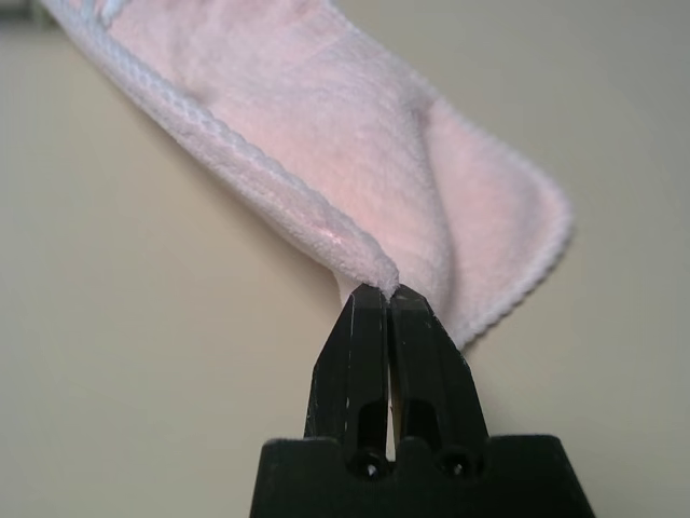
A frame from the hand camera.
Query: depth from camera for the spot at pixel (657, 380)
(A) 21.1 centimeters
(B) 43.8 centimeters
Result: A
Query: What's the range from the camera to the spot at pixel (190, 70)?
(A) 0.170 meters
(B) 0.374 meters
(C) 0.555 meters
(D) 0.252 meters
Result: D
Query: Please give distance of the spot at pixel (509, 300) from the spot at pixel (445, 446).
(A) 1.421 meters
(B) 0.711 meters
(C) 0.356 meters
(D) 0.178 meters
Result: D
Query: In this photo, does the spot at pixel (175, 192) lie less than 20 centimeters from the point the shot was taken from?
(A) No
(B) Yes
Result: A
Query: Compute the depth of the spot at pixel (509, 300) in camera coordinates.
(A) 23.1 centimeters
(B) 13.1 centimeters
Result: A
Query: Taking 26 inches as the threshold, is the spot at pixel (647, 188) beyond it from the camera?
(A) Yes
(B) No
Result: B
